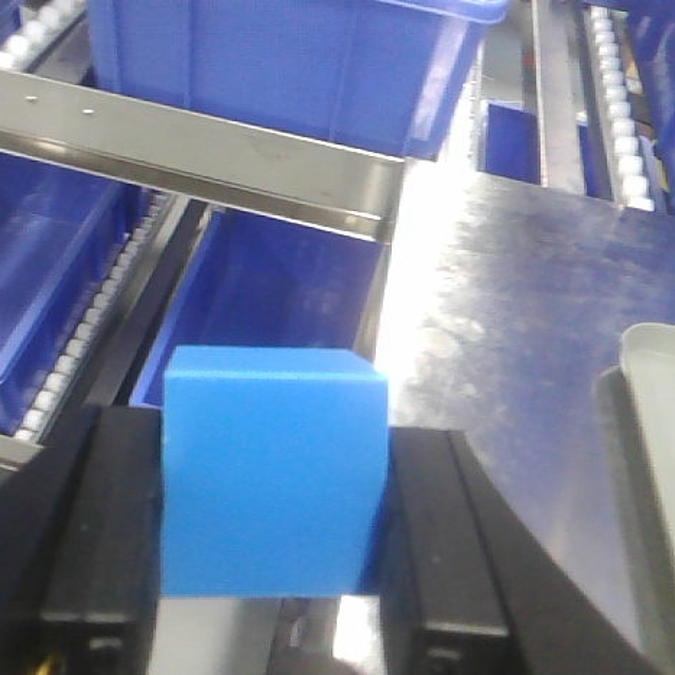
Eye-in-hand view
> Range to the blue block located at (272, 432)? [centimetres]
Estimated at 10.3 cm.
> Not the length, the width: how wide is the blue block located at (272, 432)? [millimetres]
Best guess: 32 mm.
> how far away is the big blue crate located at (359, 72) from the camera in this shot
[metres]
Looks like 0.598 m.
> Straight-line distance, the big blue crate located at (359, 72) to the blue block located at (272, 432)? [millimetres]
547 mm
